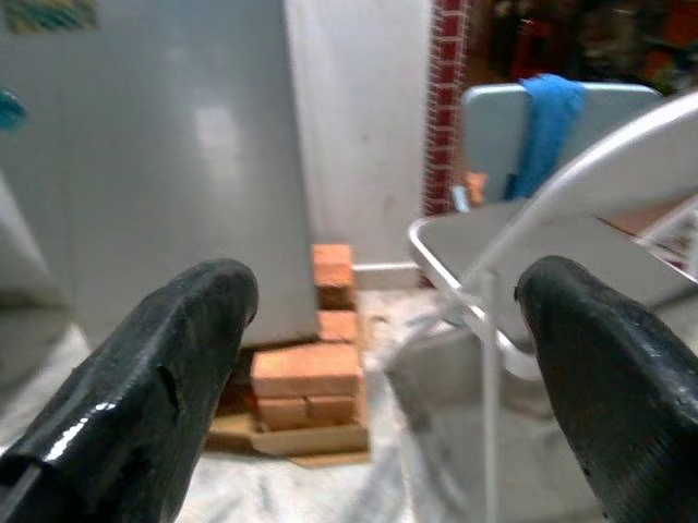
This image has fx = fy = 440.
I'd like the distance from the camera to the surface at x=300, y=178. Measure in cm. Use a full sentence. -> The range from the camera to the surface at x=300, y=178 is 70.7 cm.
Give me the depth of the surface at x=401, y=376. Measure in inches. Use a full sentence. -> The estimated depth of the surface at x=401, y=376 from the camera is 40.8 in.
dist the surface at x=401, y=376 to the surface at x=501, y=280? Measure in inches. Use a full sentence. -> In the real scene, the surface at x=401, y=376 and the surface at x=501, y=280 are separated by 20.7 in, point to point.
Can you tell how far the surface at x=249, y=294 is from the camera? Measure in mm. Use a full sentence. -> Seen from the camera, the surface at x=249, y=294 lies at a depth of 100 mm.
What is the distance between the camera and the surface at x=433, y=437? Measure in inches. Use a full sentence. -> The distance from the camera to the surface at x=433, y=437 is 35.6 in.
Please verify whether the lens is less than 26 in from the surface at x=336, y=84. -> no
